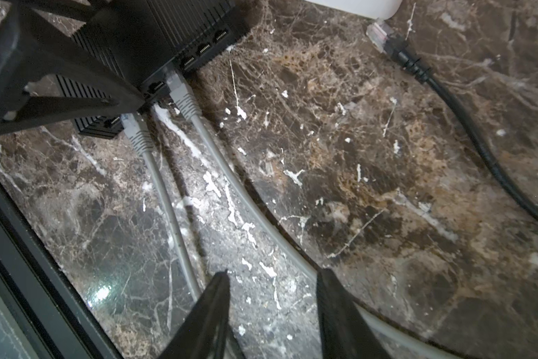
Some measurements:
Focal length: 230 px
> If this image were rotated 180 degrees, on which side of the marble would the free port be, right or left?
right
> Sweeping across the picture rightward, which of the free port or the marble gets touched first?
the free port
